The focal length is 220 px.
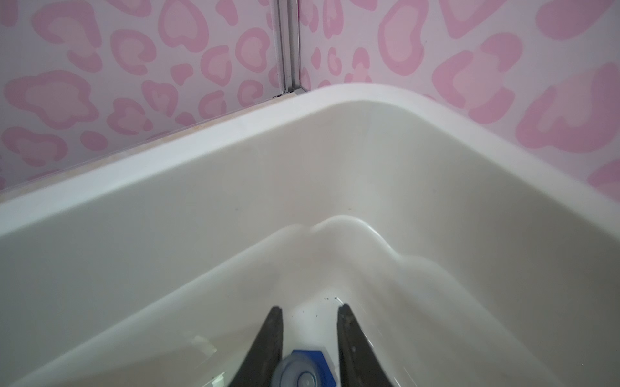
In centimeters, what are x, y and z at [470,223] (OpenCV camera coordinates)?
(5.6, 1.0, 7.5)

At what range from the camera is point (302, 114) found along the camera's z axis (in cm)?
7.9

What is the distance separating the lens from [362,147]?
0.096m

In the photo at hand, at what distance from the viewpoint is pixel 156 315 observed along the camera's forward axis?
9.6 cm

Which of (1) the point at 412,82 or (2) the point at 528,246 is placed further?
(1) the point at 412,82

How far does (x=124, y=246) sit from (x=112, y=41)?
0.399 m

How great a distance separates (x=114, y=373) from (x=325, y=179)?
5.04 inches

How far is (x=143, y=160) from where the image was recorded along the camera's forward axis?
6.5 cm

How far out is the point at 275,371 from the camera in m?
0.077

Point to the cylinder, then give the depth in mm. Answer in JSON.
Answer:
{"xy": [297, 373], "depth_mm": 160}

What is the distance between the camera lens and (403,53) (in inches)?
10.02

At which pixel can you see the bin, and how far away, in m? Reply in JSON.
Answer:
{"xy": [201, 187], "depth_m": 0.073}

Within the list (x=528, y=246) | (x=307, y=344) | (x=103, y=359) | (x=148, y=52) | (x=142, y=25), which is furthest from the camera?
(x=148, y=52)

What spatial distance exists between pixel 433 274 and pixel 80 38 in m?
0.477

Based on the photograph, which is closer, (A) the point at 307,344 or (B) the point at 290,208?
(B) the point at 290,208

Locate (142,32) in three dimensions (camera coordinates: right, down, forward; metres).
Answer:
(-0.247, -0.226, 0.324)

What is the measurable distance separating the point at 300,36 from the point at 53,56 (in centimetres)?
36.6

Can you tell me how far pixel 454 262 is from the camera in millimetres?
87

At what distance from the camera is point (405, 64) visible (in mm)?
258
